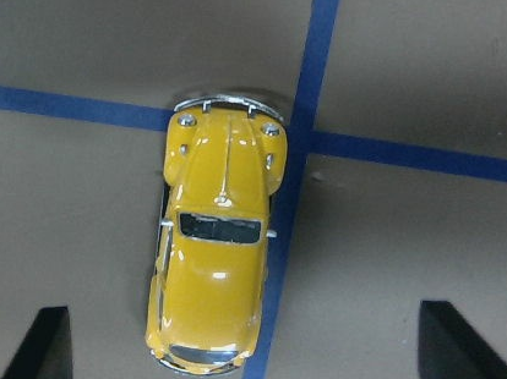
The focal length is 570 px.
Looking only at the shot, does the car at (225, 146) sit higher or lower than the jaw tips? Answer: higher
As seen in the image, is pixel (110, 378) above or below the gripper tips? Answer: below
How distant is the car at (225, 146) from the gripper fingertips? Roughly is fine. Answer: roughly 70 mm
